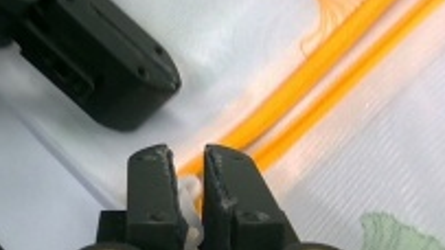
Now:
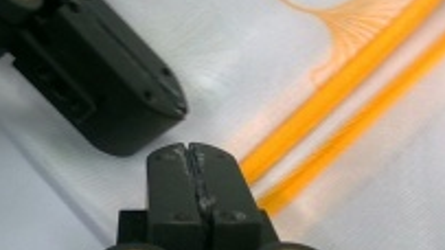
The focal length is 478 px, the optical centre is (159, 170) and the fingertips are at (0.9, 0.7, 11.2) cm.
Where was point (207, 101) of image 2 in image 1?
[200, 76]
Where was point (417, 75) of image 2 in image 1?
[400, 37]
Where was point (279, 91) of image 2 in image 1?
[269, 62]
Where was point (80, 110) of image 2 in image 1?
[81, 90]
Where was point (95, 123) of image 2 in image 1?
[96, 101]
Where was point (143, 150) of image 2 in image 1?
[143, 125]
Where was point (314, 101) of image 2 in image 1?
[303, 71]
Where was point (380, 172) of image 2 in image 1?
[363, 130]
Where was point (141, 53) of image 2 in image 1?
[134, 34]
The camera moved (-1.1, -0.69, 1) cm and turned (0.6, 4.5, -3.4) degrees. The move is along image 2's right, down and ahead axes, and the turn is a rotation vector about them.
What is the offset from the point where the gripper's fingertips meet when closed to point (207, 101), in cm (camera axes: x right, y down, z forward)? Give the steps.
Match in image 1: (200, 76)
Lens distortion: small
With the camera's turn undone = (200, 76) rotated by (-0.6, -4.5, 3.4) degrees = (168, 83)
Disparity in x = 168 - 207 = -39 px
Pixels from centre = 168 - 159 = 9 px
Depth = (focal length × move right - pixels from centre × move ahead) / disparity = (478 × (-1.1) - 9 × 1) / (-39) = (-525.8 - 9) / (-39) = -534.8 / (-39) = 13.7 cm
Right of the camera = (x - centre x) × depth / focal length = (207 - 159) × 13.7 / 478 = 1.4 cm
Down from the camera = (y - centre y) × depth / focal length = (101 - 170) × 13.7 / 478 = -2.0 cm
From the fingertips = (right, down, depth) - fingertips = (1.4, -2.0, 13.7) - (0.9, 0.7, 11.2) = (0.5, -2.7, 2.5) cm
Is that point where the fingertips would close? no
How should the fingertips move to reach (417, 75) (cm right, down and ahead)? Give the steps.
Match in image 1: (400, 37)
Lens distortion: small
With the camera's turn undone = (400, 37) rotated by (-0.6, -4.5, 3.4) degrees = (361, 60)
Disparity in x = 361 - 417 = -56 px
Pixels from centre = 361 - 159 = 202 px
Depth = (focal length × move right - pixels from centre × move ahead) / disparity = (478 × (-1.1) - 202 × 1) / (-56) = (-525.8 - 202) / (-56) = -727.8 / (-56) = 13.0 cm
Right of the camera = (x - centre x) × depth / focal length = (417 - 159) × 13.0 / 478 = 7.0 cm
Down from the camera = (y - centre y) × depth / focal length = (75 - 170) × 13.0 / 478 = -2.6 cm
From the fingertips = (right, down, depth) - fingertips = (7.0, -2.6, 13.0) - (0.9, 0.7, 11.2) = (6.1, -3.3, 1.8) cm
Is that point where the fingertips would close? no
